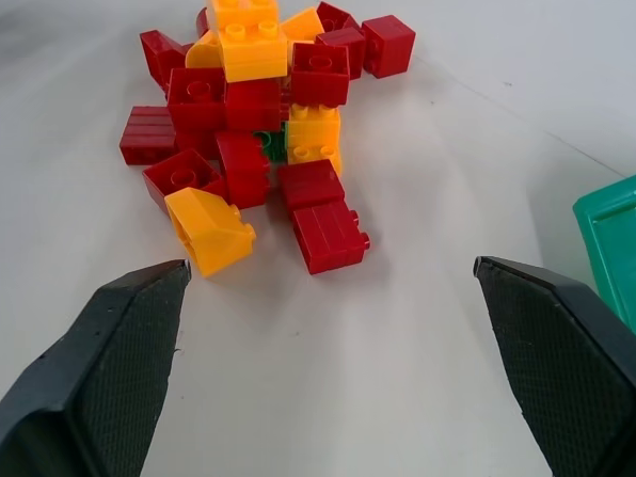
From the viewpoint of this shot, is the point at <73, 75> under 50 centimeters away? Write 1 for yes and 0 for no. 1
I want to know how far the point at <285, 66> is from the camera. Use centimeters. 19.1 centimeters
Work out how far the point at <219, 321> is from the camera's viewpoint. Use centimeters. 18.4 centimeters
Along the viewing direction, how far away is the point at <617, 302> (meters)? 0.164 meters
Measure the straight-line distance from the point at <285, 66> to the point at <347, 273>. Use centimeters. 9.9 centimeters
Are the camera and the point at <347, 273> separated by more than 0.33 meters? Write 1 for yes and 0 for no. 0
